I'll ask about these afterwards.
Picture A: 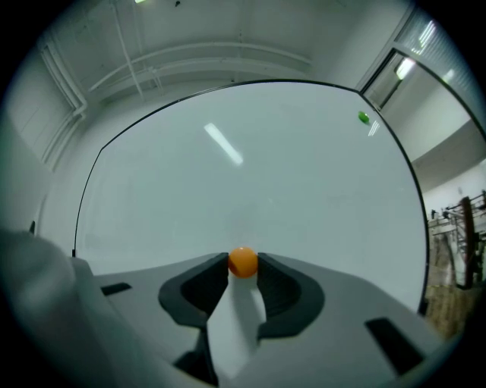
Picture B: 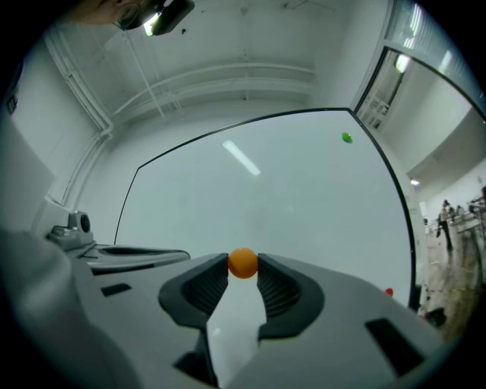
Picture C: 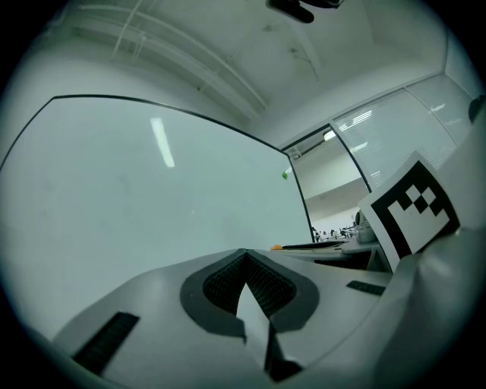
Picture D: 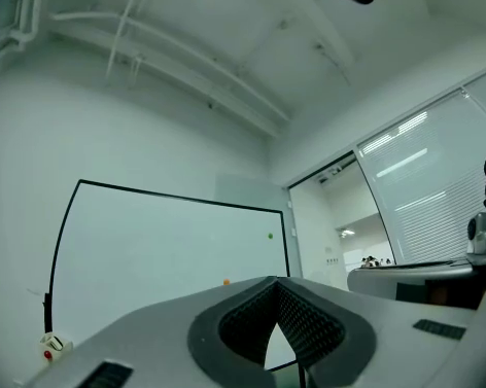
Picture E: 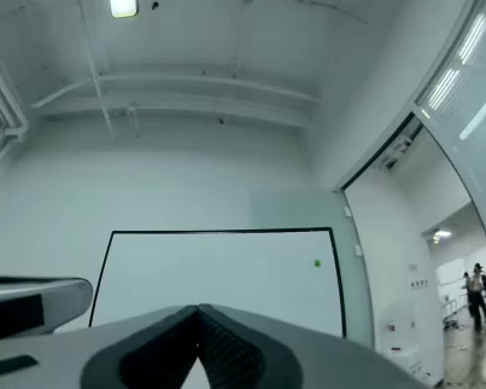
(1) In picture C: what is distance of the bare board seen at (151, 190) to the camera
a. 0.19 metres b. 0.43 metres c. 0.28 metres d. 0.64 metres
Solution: a
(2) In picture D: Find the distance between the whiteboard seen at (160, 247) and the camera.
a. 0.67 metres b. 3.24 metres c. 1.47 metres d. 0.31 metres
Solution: a
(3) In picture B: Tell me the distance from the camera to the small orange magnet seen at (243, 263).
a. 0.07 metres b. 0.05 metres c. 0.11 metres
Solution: c
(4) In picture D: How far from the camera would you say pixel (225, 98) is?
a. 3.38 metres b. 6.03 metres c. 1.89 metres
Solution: c
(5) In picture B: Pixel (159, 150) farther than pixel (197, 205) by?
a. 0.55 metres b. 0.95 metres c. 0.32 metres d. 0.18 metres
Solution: b
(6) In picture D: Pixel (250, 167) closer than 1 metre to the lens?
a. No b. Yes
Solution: a
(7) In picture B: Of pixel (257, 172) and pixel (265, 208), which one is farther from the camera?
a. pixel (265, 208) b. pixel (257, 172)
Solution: b
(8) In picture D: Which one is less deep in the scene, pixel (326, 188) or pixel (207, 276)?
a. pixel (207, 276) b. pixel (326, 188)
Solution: a
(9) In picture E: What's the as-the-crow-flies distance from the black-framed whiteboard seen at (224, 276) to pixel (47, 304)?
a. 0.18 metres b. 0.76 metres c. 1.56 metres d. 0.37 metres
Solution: b
